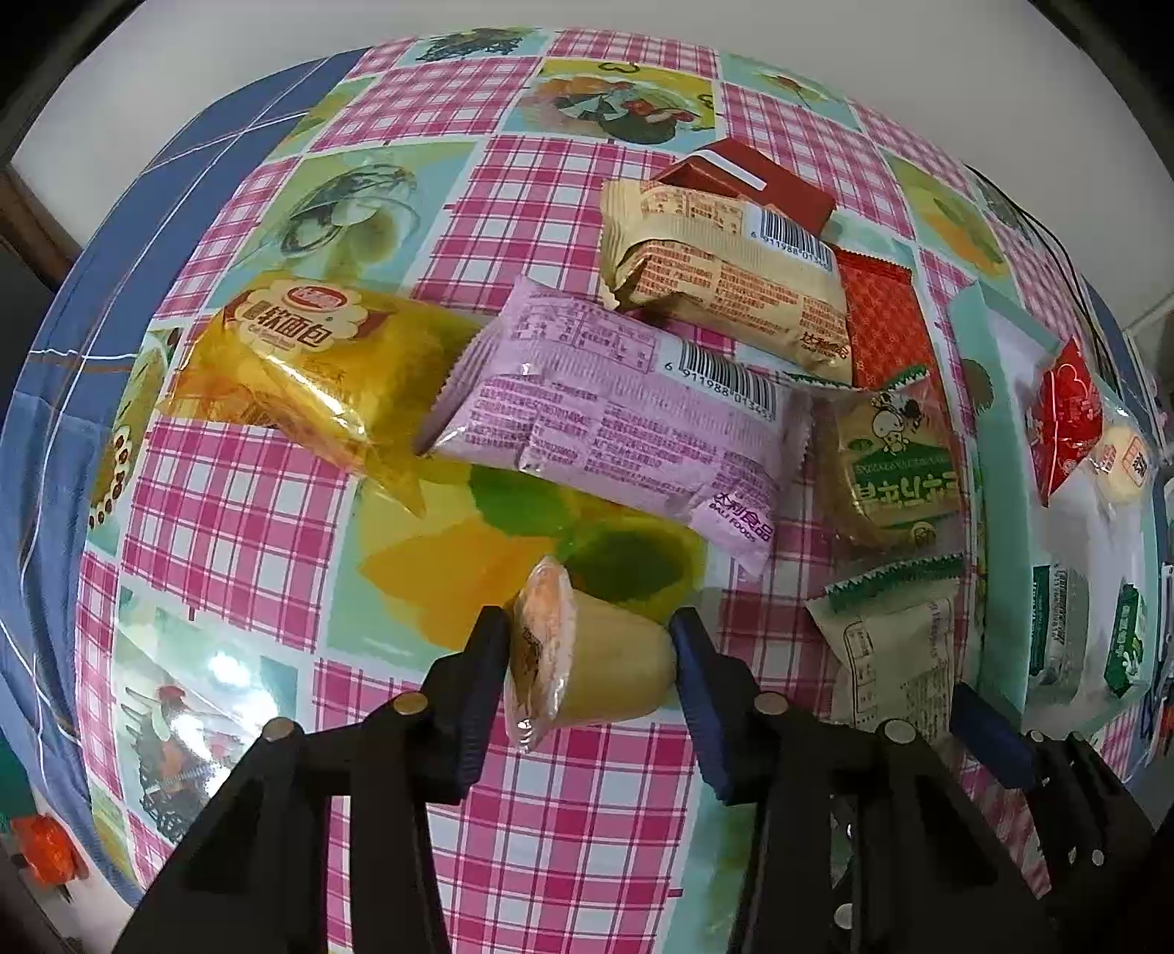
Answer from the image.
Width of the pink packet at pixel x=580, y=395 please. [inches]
1.8
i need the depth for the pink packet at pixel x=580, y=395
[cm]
10.0
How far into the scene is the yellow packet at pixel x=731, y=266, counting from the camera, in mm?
120
